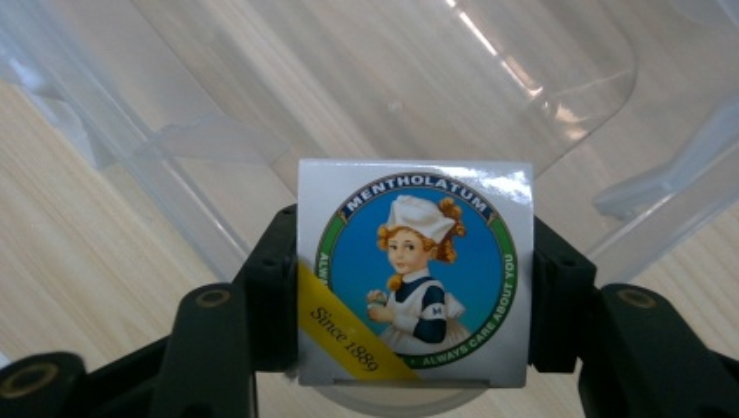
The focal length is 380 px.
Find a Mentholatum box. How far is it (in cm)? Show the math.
Location: (417, 227)
Opposite edges: (300, 273), (530, 273)
Apparent size = 530 - 300 = 230 px
Physical size ≈ 4.8 cm
Distance from the camera = focal length * physical size / apparent size = 380 * 4.8 / 230 = 7.9 cm
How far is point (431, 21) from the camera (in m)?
0.191
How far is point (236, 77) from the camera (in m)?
0.201
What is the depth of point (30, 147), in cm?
21.4
